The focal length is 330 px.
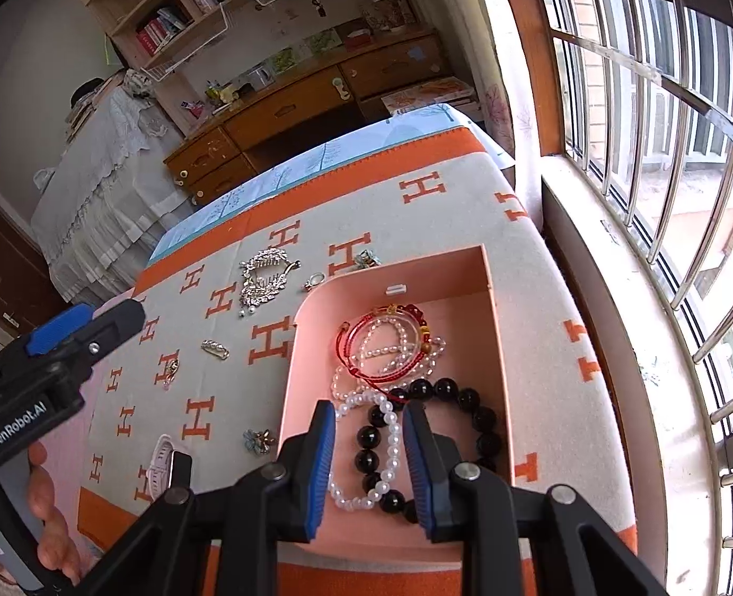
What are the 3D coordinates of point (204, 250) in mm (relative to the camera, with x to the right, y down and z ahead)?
(-260, -81, 474)

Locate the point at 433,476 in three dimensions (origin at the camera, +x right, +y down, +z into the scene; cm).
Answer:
(1.8, 4.7, 7.6)

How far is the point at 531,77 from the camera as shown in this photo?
631 mm

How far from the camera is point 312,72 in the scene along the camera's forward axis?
35.52 inches

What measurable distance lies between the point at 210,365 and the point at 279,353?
0.312 feet

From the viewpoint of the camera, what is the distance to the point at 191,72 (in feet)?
3.98

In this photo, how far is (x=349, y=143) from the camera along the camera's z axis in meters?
0.49

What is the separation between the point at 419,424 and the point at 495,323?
82 millimetres

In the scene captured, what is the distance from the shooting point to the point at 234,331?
32.0 cm

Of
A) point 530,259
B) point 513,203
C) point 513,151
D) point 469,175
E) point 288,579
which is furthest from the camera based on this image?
point 513,151

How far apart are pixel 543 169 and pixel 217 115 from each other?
1.29 metres

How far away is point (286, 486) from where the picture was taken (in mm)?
70

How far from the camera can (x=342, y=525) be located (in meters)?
0.17

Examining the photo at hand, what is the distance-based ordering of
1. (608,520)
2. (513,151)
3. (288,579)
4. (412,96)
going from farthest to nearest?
(412,96)
(513,151)
(288,579)
(608,520)

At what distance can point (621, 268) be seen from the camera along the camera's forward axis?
0.53m

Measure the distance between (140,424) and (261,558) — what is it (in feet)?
1.26

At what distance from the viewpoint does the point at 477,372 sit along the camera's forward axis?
0.19 metres

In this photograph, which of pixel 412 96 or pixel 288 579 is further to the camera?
pixel 412 96

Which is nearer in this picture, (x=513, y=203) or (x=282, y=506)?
(x=282, y=506)

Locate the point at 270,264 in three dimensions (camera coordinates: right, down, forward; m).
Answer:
(-0.110, -0.040, 0.361)

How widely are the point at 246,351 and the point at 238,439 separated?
3.49 inches

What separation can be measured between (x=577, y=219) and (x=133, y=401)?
943mm
